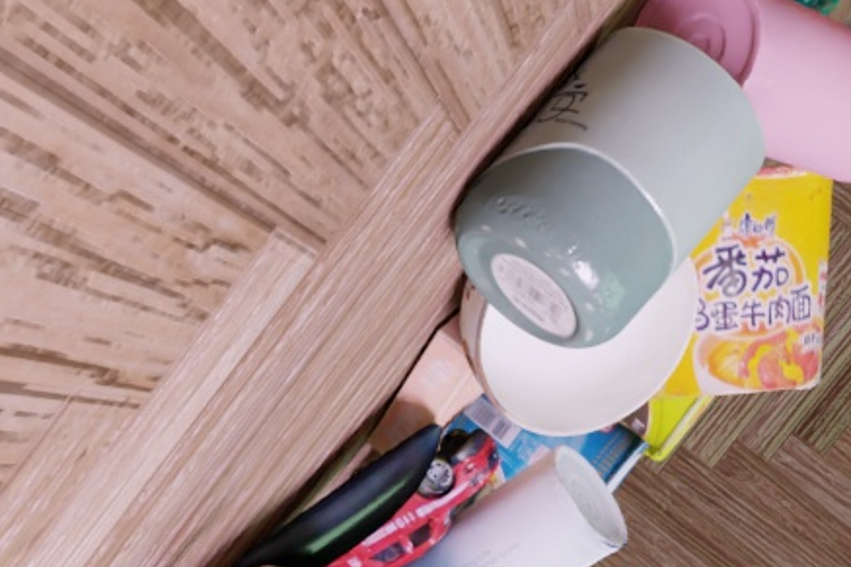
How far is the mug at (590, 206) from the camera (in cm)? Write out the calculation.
Edges: (716, 61), (497, 311)
True size ≈ 13.3 cm
Size in the image = √((716 - 497)² + (311 - 61)²) = 332 px
Focal length ≈ 1790 px
Distance = focal length × true size / size in the image = 1790 × 13.3 / 332 = 71.7 cm
